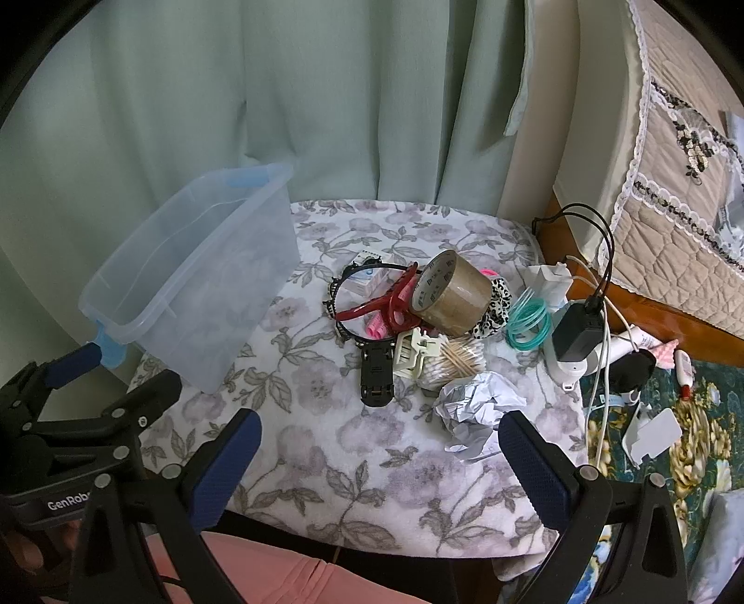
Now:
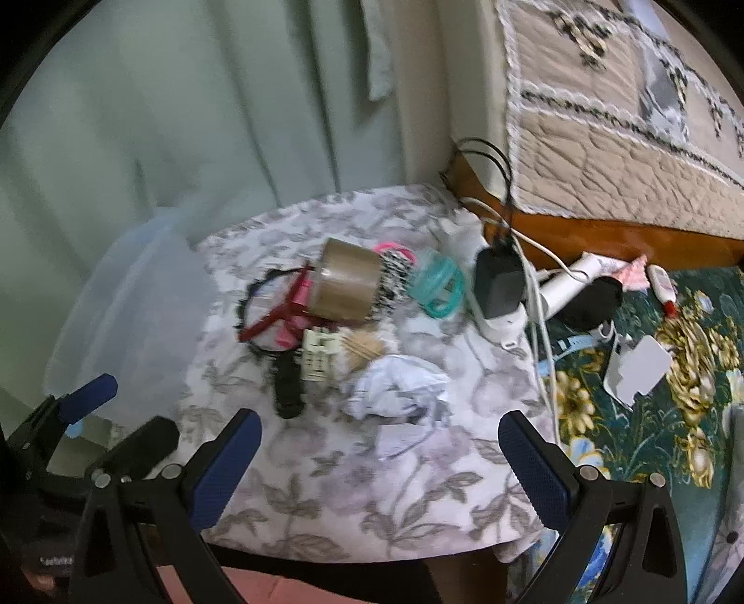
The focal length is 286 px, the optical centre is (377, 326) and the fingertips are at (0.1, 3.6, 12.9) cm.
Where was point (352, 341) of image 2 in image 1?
[449, 349]
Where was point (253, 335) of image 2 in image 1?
[350, 317]
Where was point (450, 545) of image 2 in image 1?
[492, 549]
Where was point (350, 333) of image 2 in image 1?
[447, 341]
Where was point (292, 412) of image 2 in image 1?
[379, 401]
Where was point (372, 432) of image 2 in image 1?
[463, 436]
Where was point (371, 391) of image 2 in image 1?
[474, 399]
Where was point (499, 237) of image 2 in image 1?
[593, 299]
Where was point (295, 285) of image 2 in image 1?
[399, 282]
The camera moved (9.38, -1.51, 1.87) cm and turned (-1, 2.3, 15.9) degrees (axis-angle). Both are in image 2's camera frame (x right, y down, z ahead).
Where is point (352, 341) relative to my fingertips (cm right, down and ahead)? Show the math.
Same point in image 1: (449, 349)
Lens distortion: small
Corrected for the turn = (449, 349) rotated by (1, -2.3, -15.9) degrees = (440, 325)
Shift in x = 440 - 352 = 88 px
Pixels from centre = 440 - 377 = 63 px
Depth = (focal length * move right - pixels from centre * move ahead) / shift = (286 * 9.38 - 63 * 1.87) / 88 = (2682.68 - 117.81) / 88 = 2564.87 / 88 = 29.1 cm
Right of the camera = (x - centre x) * depth / focal length = (352 - 377) * 29.1 / 286 = -2.5 cm
Down from the camera = (y - centre y) * depth / focal length = (341 - 326) * 29.1 / 286 = 1.5 cm
From the fingertips = (right, down, depth) - fingertips = (-2.5, 1.5, 29.1) - (0.1, 3.6, 12.9) = (-2.6, -2.1, 16.2) cm
Between the fingers? no
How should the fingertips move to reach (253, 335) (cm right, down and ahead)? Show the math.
Same point in image 1: (350, 317)
Lens distortion: too large to triangulate
Depth by eye ≈ 29.8 cm
Right of the camera ≈ -13.9 cm
Down from the camera ≈ 1.0 cm
From the fingertips = (right, down, depth) - fingertips = (-13.9, 1.0, 29.8) - (0.1, 3.6, 12.9) = (-14.0, -2.6, 16.9) cm
Between the fingers? no
